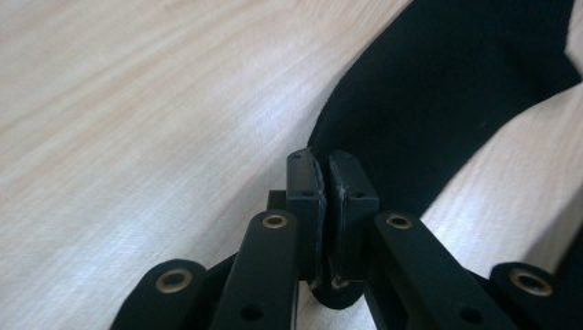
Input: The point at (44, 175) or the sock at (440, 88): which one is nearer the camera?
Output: point at (44, 175)
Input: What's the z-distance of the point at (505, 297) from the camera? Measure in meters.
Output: 0.056
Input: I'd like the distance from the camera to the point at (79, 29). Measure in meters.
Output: 0.151
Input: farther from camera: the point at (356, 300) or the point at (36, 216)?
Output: point at (36, 216)
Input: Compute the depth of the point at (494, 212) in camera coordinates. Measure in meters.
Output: 0.130
